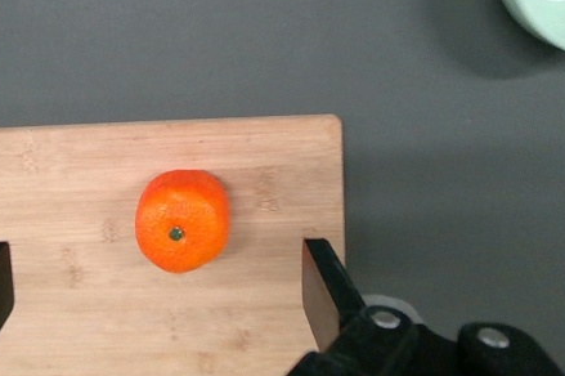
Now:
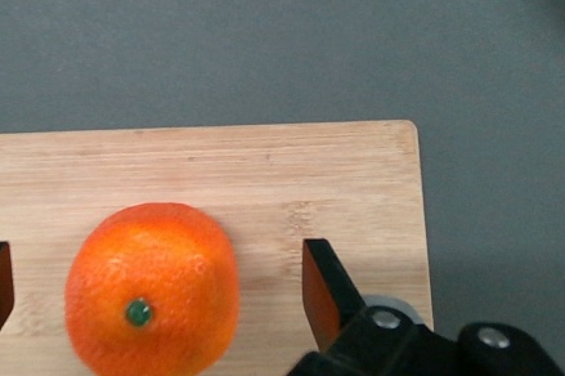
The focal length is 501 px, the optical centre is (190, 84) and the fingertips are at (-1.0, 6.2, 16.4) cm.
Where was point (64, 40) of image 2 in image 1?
[117, 61]
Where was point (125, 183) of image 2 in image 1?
[162, 156]
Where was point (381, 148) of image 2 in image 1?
[317, 134]
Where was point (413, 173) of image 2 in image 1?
[337, 149]
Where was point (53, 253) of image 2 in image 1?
[120, 196]
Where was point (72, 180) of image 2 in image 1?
[129, 155]
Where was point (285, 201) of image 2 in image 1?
[258, 166]
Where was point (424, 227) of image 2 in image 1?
[342, 180]
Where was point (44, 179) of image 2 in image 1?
[112, 154]
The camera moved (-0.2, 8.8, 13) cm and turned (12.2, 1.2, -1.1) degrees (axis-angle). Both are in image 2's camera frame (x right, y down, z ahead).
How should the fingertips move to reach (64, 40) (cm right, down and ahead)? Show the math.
In image 1: (117, 61)
Lens distortion: small
Without the rotation = (117, 61) rotated by (-12.2, -1.2, 1.1) degrees = (105, 167)
Shift in y = 167 - 40 = 127 px
Pixels from centre = 167 - 84 = 83 px
Depth = (focal length * move down - pixels from centre * move ahead) / shift = (501 * 8.8 - 83 * 13) / 127 = (4408.8 - 1079) / 127 = 3329.8 / 127 = 26.2 cm
Right of the camera = (x - centre x) * depth / focal length = (64 - 190) * 26.2 / 501 = -6.6 cm
Down from the camera = (y - centre y) * depth / focal length = (40 - 84) * 26.2 / 501 = -2.3 cm
From the fingertips = (right, down, depth) - fingertips = (-6.6, -2.3, 26.2) - (-1.0, 6.2, 16.4) = (-5.6, -8.5, 9.8) cm
Between the fingers? no
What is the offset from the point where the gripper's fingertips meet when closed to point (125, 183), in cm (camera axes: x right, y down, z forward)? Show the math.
In image 1: (162, 156)
Lens distortion: small
Without the rotation = (162, 156) rotated by (-12.2, -1.2, 1.1) degrees = (147, 270)
Shift in y = 270 - 183 = 87 px
Pixels from centre = 270 - 84 = 186 px
Depth = (focal length * move down - pixels from centre * move ahead) / shift = (501 * 8.8 - 186 * 13) / 87 = (4408.8 - 2418) / 87 = 1990.8 / 87 = 22.9 cm
Right of the camera = (x - centre x) * depth / focal length = (125 - 190) * 22.9 / 501 = -3.0 cm
Down from the camera = (y - centre y) * depth / focal length = (183 - 84) * 22.9 / 501 = 4.5 cm
From the fingertips = (right, down, depth) - fingertips = (-3.0, 4.5, 22.9) - (-1.0, 6.2, 16.4) = (-2.0, -1.7, 6.5) cm
Between the fingers? no
